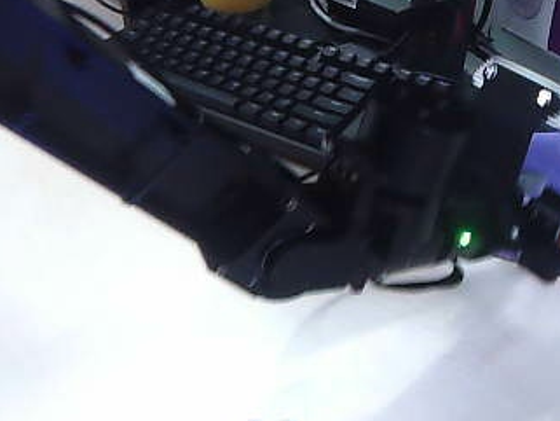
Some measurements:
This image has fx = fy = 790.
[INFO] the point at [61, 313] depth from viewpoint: 0.586 m
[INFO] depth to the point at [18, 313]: 0.587 m
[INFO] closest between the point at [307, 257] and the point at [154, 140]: The point at [154, 140]
